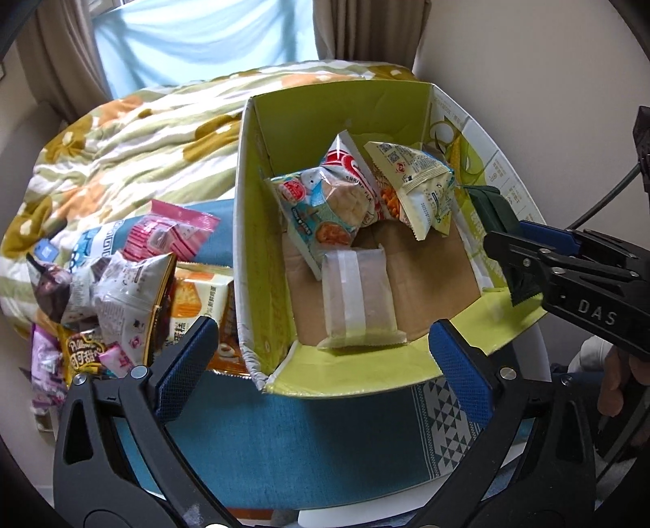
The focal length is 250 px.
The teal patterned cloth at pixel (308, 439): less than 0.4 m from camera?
Yes.
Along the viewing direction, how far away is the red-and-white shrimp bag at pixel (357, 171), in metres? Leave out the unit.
0.233
